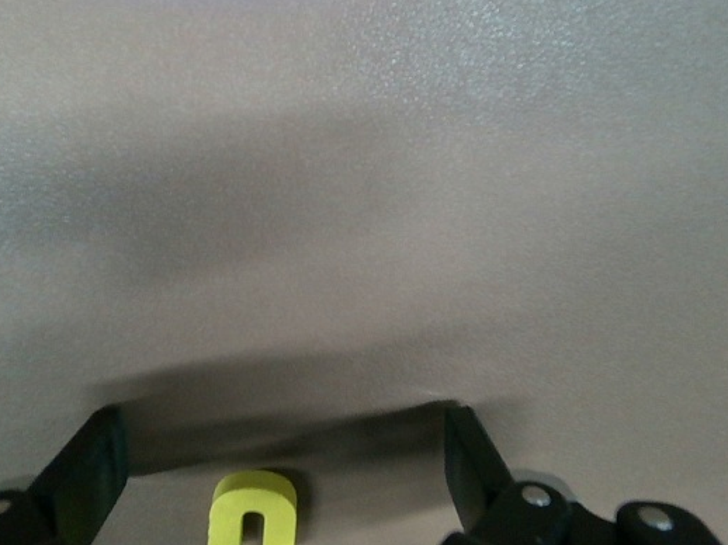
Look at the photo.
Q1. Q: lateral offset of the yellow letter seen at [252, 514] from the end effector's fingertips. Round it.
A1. 1 centimetre to the left

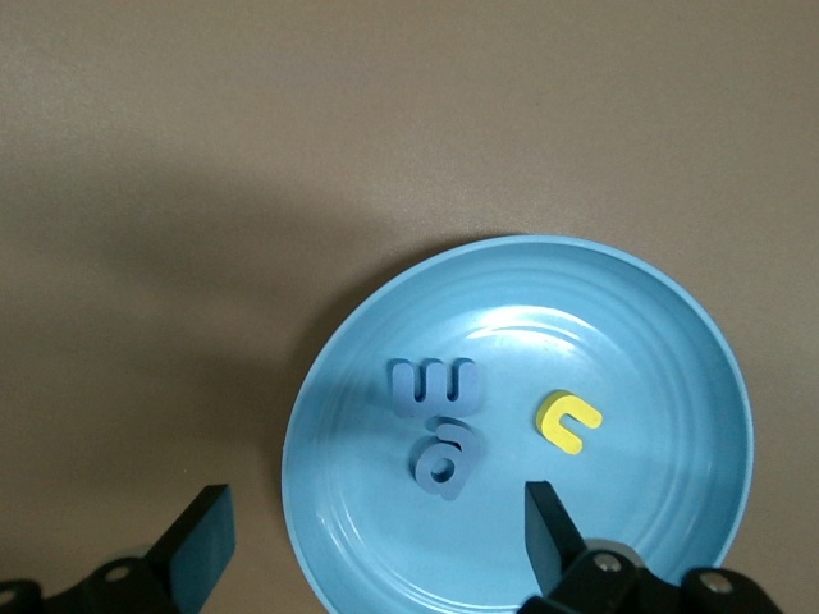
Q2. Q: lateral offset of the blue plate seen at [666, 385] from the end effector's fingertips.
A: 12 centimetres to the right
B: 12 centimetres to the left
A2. A: 12 centimetres to the right

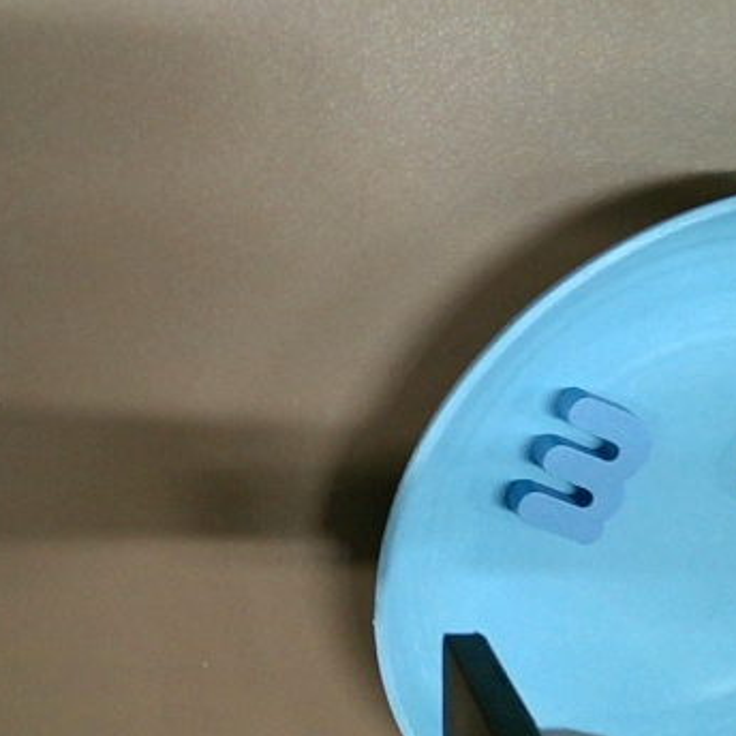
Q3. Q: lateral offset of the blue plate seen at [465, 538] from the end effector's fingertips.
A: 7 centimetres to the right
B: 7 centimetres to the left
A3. A: 7 centimetres to the right

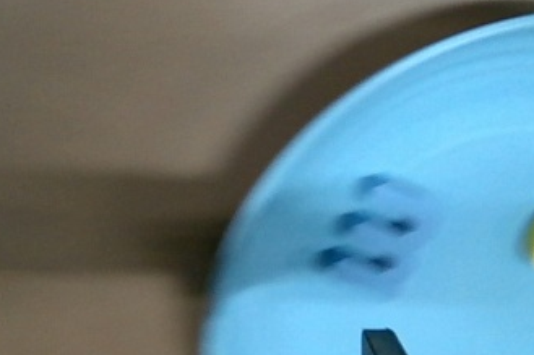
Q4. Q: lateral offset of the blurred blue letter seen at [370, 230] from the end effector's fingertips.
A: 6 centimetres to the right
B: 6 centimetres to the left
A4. A: 6 centimetres to the right

